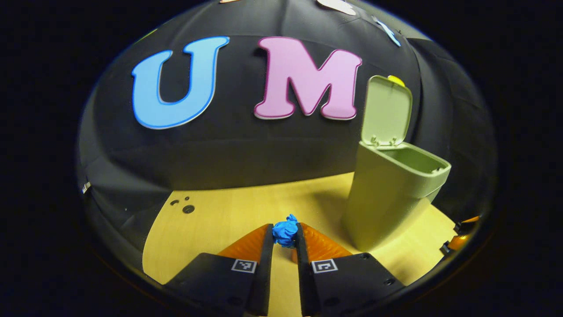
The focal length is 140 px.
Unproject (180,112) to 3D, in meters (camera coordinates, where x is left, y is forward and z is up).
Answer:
(0.298, 0.311, 0.171)

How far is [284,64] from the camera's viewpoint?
0.30m

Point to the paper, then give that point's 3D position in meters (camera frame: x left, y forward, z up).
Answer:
(285, 231), at (-0.003, 0.115, -0.069)

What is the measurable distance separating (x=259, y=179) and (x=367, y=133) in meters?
0.42

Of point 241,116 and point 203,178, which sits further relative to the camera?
point 203,178

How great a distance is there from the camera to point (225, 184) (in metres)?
0.53

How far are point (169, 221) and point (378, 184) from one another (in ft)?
2.12

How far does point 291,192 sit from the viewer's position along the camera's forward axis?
1.839 ft

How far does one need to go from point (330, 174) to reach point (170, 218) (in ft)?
2.31

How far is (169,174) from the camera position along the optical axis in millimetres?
431

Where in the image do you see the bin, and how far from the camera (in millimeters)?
[389,196], 196 millimeters

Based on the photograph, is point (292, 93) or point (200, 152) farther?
point (200, 152)

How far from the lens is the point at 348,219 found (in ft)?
1.16

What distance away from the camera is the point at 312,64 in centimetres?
31.2

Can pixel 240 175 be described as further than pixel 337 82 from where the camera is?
Yes

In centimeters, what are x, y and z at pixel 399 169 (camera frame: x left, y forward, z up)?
(-18.9, 16.8, -1.0)

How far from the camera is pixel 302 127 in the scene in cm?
43.4

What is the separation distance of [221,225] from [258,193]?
0.699ft

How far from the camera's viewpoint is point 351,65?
32.1cm
